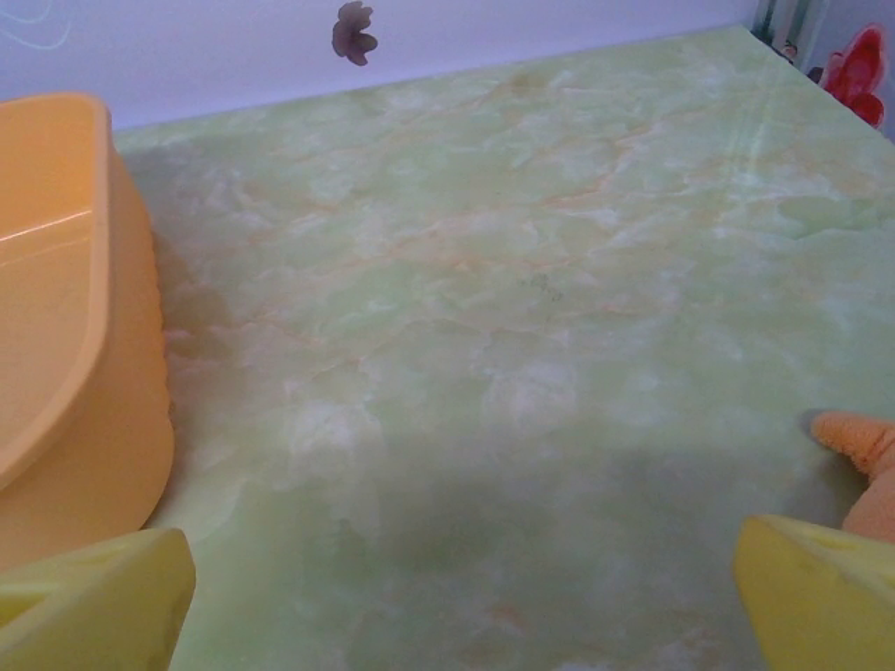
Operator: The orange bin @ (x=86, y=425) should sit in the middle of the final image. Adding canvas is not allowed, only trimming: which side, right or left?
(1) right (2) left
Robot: (1) right
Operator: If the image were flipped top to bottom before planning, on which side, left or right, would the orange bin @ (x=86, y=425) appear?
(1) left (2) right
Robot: (1) left
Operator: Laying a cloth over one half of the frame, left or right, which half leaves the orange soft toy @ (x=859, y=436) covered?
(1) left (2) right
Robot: (2) right
